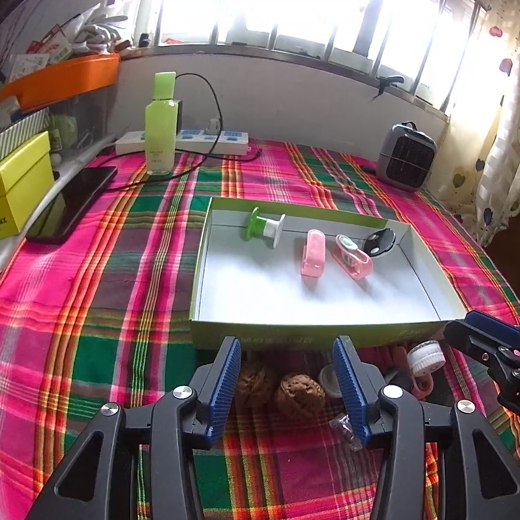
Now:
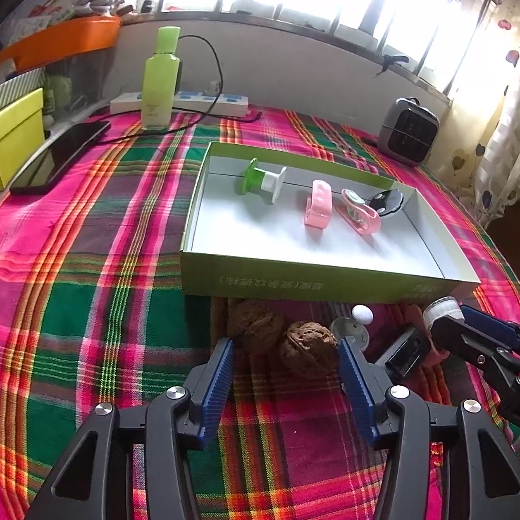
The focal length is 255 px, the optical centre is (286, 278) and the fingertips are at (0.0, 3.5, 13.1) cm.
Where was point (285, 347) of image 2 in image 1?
[278, 394]
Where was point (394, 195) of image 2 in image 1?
[387, 235]
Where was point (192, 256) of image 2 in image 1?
[199, 324]
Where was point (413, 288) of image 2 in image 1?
[400, 333]
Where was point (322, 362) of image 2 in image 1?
[307, 408]
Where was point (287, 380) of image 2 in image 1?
[282, 420]
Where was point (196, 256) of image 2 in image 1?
[202, 324]
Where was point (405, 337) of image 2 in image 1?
[391, 376]
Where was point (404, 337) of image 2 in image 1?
[390, 375]
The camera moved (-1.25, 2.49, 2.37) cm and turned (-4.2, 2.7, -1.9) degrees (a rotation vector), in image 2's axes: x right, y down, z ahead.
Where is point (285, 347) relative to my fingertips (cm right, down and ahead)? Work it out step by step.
Match in image 1: (278, 394)
Lens distortion: too large to triangulate
Estimated depth ≈ 12.0 cm
Right of the camera = (x − centre x) × depth ÷ focal length = (285 − 286) × 12.0 ÷ 255 = 0.0 cm
Down from the camera = (y − centre y) × depth ÷ focal length = (347 − 278) × 12.0 ÷ 255 = 3.2 cm
Offset = (right, down, depth) − fingertips = (0.0, 3.2, 12.0) − (0.0, 3.5, 13.1) = (0.0, -0.3, -1.1) cm
Would the fingertips close on that exact spot? yes
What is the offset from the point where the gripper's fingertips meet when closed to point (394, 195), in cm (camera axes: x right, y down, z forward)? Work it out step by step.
Match in image 1: (387, 235)
Lens distortion: too large to triangulate
Estimated depth ≈ 24.6 cm
Right of the camera ≈ 11.6 cm
Down from the camera ≈ -8.9 cm
Offset = (right, down, depth) − fingertips = (11.6, -8.9, 24.6) − (0.0, 3.5, 13.1) = (11.6, -12.4, 11.5) cm
Would the fingertips close on that exact spot? no
